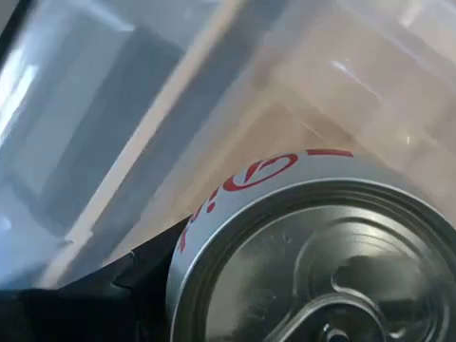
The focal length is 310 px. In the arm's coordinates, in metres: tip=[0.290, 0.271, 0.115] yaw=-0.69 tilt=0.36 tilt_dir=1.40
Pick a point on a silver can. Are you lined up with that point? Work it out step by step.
Silver can: at (332, 256)
Spot straight below the gripper: (301, 227)
Offset right in the image ≈ 0.012 m
Offset up in the image ≈ 0.002 m
Image right, in the arm's axes = (cos(yaw), sin(yaw)) = (cos(-0.69), sin(-0.69)) = (0.771, -0.637)
Image up, in the arm's axes = (-sin(yaw), cos(yaw)) = (0.637, 0.771)
Move = offset right × image right + offset up × image up = 0.012 × (0.771, -0.637) + 0.002 × (0.637, 0.771) = (0.011, -0.006) m
New position = tip + move = (0.290, 0.271) + (0.011, -0.006) = (0.301, 0.265) m
Distance to move = √(0.011² + (-0.006)²) = 0.013 m
Lined up (within 0.02 m)? 0.013 < 0.02, so yes
